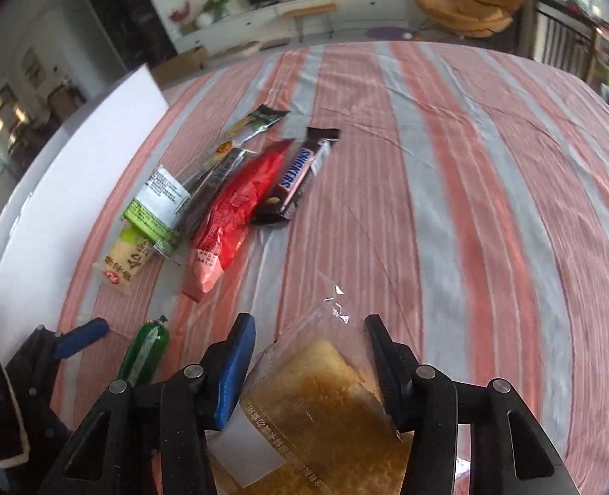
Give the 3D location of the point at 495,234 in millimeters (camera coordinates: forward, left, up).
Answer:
(144, -126, 9)

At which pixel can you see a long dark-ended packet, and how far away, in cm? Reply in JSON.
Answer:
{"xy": [254, 125], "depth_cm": 24.1}

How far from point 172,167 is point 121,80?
0.225m

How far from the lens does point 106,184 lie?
27.4cm

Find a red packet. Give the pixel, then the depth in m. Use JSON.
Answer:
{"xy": [235, 207], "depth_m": 0.169}

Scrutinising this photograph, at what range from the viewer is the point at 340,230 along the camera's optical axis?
6.79 inches

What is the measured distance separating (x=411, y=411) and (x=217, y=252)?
135 mm

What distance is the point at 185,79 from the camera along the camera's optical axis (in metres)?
2.065

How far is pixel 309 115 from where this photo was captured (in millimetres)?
250

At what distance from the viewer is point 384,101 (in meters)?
0.241

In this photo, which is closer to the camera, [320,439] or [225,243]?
[320,439]

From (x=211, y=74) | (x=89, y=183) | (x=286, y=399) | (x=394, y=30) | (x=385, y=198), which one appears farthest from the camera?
(x=394, y=30)

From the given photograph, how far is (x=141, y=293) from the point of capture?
18.5cm

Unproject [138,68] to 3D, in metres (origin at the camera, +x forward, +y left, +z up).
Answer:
(0.288, 0.262, 0.283)

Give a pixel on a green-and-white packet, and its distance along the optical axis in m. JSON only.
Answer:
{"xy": [155, 207], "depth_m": 0.182}

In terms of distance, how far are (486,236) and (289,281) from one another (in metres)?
0.132

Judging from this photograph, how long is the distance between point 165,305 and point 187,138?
218mm

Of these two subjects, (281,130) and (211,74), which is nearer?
(281,130)

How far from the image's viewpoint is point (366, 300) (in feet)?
0.476

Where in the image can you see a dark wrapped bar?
[213,186]

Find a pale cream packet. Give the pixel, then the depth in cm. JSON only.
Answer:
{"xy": [127, 259], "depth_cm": 17.7}

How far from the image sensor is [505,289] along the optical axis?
12.5 centimetres
